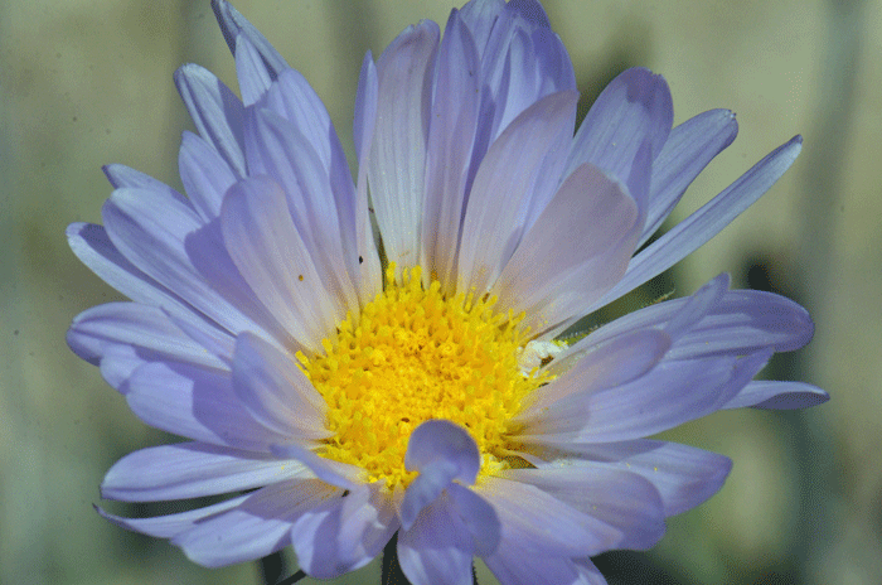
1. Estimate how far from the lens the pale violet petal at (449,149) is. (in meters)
0.064 meters
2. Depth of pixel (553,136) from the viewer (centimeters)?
6.1 centimeters
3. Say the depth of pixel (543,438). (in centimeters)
6.0 centimeters
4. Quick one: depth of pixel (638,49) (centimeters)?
8.5 centimeters
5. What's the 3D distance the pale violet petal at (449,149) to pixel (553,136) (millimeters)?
7 millimeters
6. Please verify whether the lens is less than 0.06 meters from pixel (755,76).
no
